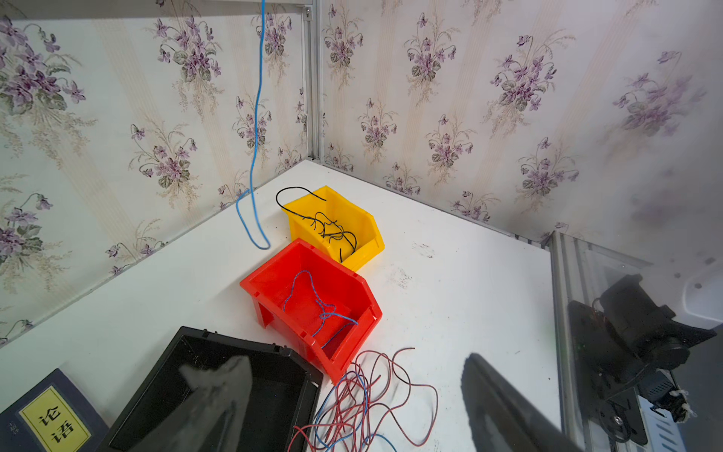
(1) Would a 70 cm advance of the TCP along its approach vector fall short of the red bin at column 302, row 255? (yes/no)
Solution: no
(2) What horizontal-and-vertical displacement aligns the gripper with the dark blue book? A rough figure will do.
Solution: left by 33 cm, down by 23 cm
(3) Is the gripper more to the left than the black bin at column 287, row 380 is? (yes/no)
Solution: no
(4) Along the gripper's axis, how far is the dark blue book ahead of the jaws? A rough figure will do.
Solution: approximately 10 cm
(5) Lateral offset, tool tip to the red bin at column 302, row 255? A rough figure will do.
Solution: left by 9 cm
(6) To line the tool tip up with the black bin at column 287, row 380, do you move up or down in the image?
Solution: down
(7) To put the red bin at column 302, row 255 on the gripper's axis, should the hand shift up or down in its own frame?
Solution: down
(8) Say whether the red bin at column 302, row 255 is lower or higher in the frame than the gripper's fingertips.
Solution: higher
